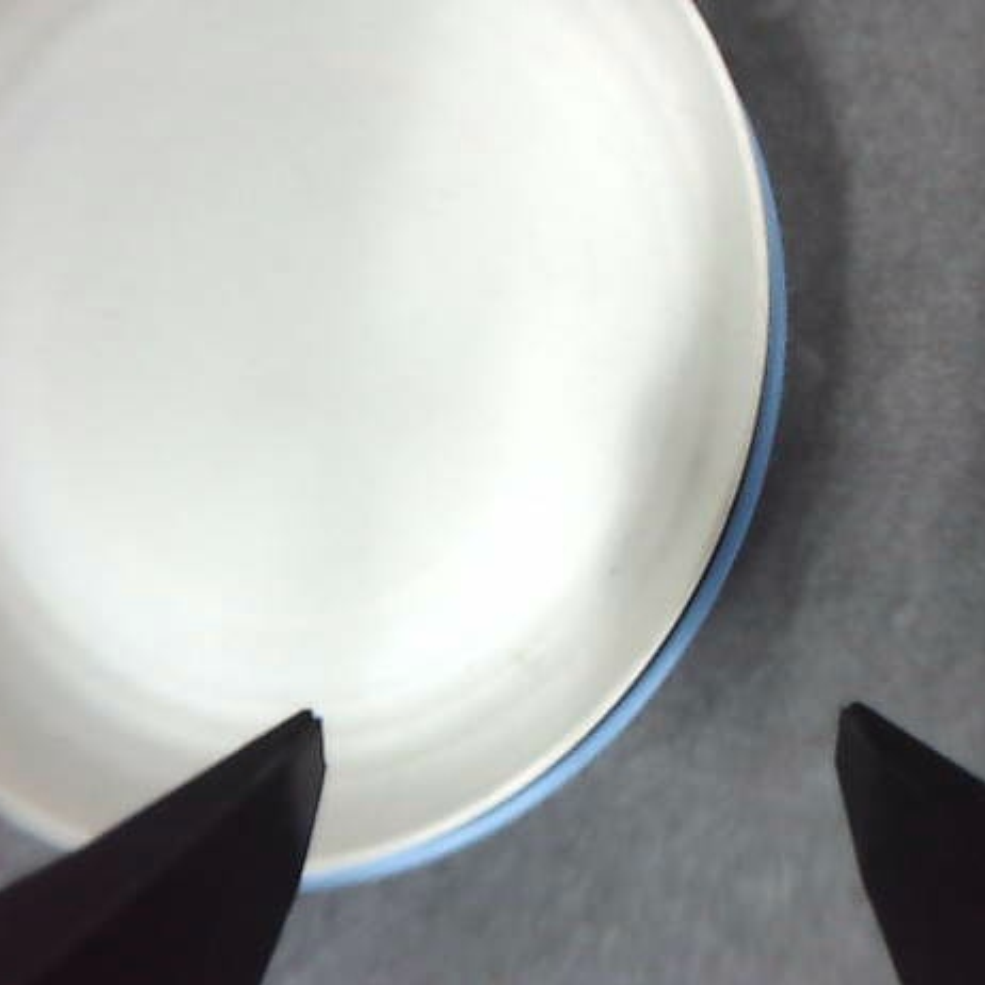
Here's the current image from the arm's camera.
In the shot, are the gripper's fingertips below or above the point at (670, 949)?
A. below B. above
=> B
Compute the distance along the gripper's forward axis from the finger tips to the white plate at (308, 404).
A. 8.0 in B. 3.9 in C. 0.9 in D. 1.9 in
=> B
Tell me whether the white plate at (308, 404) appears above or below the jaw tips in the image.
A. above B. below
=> A
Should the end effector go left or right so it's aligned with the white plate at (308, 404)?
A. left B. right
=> A
